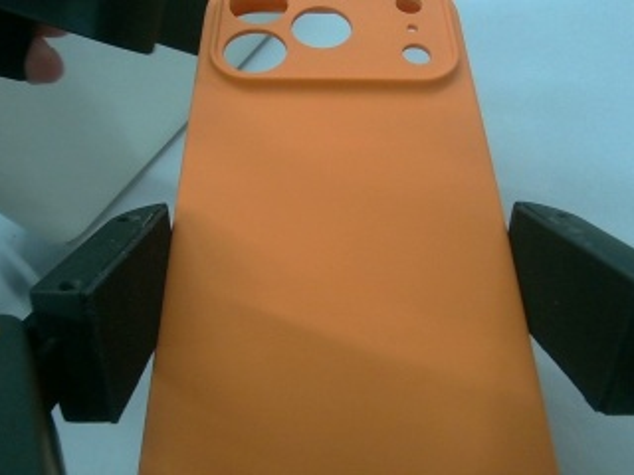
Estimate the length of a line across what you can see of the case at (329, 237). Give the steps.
Real size ~ 6.8 cm
Edge pixels: (173, 237), (506, 237)
Apparent size = 506 - 173 = 333 px
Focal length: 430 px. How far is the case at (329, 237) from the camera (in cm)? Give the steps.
Distance from the camera = focal length * real size / apparent size = 430 * 6.8 / 333 = 8.8 cm
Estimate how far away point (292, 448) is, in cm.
7.4
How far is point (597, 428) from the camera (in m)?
0.11
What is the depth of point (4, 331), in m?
0.06
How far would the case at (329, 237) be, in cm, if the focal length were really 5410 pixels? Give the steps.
Distance from the camera = focal length * real size / apparent size = 5410 * 6.8 / 333 = 110.5 cm
